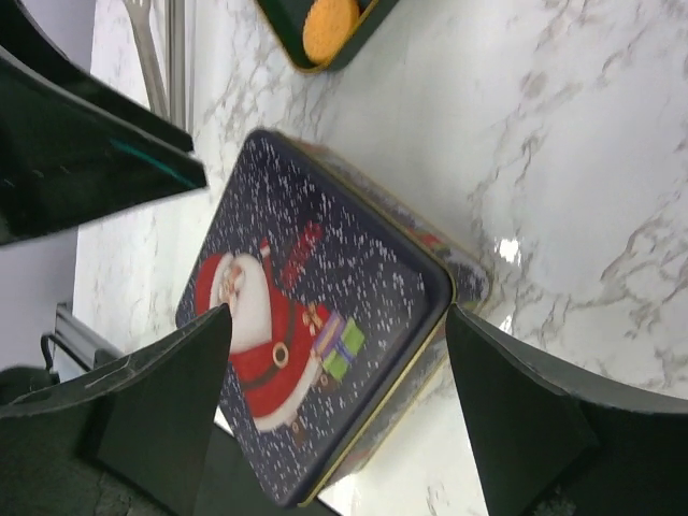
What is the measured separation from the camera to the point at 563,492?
72 millimetres

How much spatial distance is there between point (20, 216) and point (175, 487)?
5.07 inches

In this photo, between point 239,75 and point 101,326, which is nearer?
point 239,75

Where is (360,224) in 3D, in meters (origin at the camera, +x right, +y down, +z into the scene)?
(0.009, -0.017, 0.203)

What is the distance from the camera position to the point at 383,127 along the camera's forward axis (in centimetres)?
27.2

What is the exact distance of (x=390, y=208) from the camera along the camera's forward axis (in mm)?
233

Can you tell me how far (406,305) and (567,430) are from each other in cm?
11.6

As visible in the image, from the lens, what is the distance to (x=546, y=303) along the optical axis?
20.5 cm

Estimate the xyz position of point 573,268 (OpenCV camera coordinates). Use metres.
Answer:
(0.109, 0.004, 0.197)

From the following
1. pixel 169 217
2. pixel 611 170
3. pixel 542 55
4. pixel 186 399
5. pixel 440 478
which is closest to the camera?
pixel 186 399

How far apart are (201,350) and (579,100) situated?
0.652ft

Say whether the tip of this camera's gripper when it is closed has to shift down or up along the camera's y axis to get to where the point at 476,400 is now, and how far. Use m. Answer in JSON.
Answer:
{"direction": "down", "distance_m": 0.019}

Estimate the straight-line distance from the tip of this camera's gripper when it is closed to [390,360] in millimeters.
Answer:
54

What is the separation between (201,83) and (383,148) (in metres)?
0.250

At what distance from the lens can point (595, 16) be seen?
19.3cm

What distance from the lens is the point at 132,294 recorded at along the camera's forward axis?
51.9 cm

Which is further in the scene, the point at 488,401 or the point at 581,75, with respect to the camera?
the point at 581,75

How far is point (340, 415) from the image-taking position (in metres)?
0.208

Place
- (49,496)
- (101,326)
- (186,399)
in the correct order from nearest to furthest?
(49,496) → (186,399) → (101,326)

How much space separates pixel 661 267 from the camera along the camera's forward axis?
175mm

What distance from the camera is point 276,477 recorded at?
236 millimetres

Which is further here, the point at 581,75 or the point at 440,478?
the point at 440,478

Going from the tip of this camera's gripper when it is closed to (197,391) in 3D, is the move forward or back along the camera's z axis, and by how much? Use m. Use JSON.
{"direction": "back", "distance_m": 0.035}

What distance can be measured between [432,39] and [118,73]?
49.0 centimetres

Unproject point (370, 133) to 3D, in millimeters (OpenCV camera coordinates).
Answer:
(19, -83, 279)

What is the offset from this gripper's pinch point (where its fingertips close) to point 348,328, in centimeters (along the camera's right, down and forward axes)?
(0.5, 1.3, 5.6)

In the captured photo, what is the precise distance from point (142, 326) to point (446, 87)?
0.433 metres
